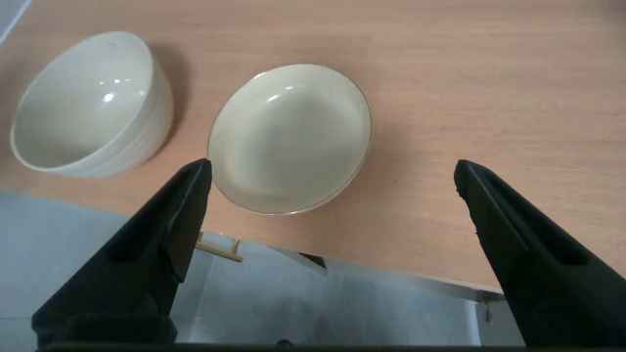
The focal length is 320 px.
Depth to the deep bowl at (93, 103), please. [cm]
32.5 centimeters
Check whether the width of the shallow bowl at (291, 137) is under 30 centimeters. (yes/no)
Yes
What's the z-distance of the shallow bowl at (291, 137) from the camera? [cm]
27.3 centimeters
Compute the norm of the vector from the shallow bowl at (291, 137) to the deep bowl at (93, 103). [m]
0.215 meters
